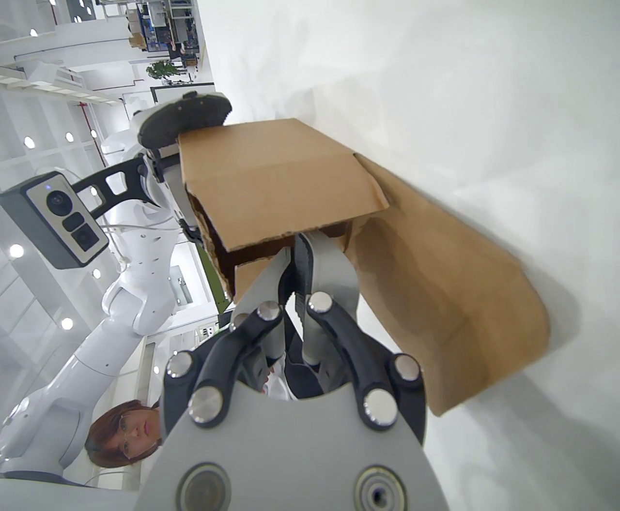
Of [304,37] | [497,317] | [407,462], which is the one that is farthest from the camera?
[304,37]

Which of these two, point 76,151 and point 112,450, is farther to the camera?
point 76,151

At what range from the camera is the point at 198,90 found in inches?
49.28

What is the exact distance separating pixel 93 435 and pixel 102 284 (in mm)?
5884

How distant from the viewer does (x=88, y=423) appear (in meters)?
0.38

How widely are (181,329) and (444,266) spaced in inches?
248.23

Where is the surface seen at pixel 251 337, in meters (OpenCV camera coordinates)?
(-0.017, 0.032, 0.076)

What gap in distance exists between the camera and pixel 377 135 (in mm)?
94

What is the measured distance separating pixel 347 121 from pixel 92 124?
7.71 metres

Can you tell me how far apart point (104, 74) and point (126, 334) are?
22.177 feet

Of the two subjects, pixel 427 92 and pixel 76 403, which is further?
pixel 76 403

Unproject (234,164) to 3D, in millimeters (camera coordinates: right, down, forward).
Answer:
(-31, -35, 103)

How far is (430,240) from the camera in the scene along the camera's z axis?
8.4cm

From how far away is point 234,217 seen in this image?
87mm

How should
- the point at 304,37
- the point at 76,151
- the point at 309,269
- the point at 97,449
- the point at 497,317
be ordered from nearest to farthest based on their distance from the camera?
the point at 497,317 < the point at 309,269 < the point at 304,37 < the point at 97,449 < the point at 76,151

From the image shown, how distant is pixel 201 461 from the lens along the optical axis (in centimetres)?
4.6

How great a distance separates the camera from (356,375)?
63 mm

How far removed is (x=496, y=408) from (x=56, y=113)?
734.3cm

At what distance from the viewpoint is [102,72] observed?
14.745 ft

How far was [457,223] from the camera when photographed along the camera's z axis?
0.237 feet

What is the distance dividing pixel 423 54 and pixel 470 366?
0.11 m

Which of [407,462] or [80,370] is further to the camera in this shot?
[80,370]

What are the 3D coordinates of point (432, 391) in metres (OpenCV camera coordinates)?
(0.060, 0.070, 0.101)
